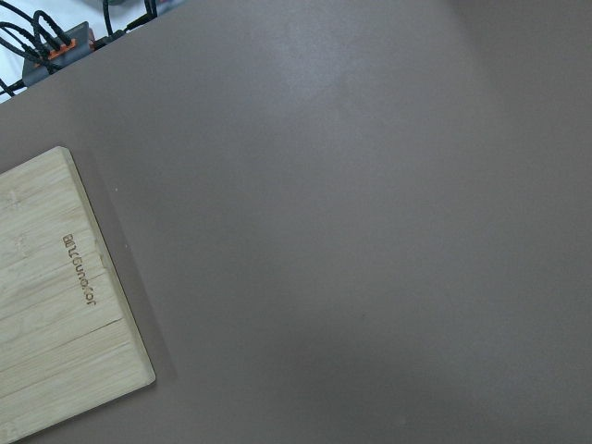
Point (169, 226) is how far from the camera? Give it in mm. Roughly is fine.
approximately 405 mm
What's the distance to point (238, 241) from the camera position? Give it in mm. Roughly is fine.
approximately 396 mm
How far is point (479, 365) from where the picture was taken? Give it in mm. Roughly is fine.
approximately 363 mm
